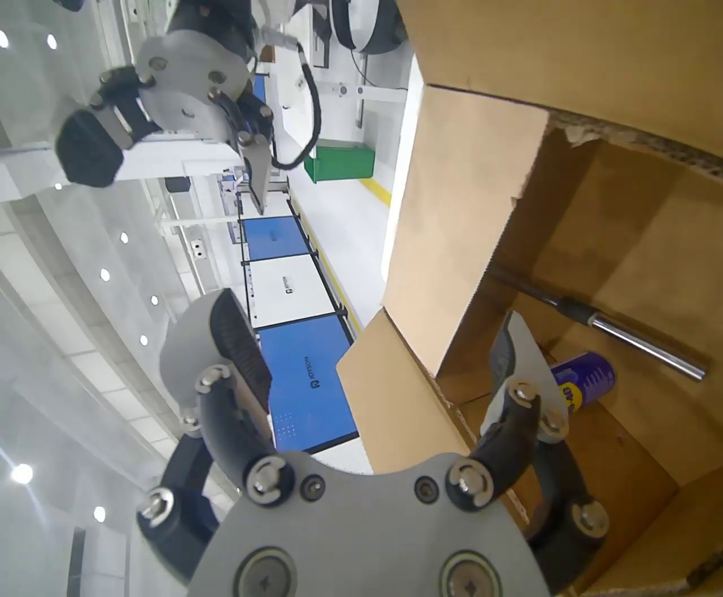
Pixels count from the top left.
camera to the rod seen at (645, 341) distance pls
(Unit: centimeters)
approximately 20.9 centimeters
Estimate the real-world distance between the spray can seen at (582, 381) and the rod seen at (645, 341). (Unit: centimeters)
approximately 6.0 centimeters
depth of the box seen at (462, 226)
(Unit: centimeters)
approximately 19.4 centimeters
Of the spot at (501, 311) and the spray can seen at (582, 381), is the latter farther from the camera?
no
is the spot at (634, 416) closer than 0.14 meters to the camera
no
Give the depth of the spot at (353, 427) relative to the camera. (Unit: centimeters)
approximately 236.5 centimeters
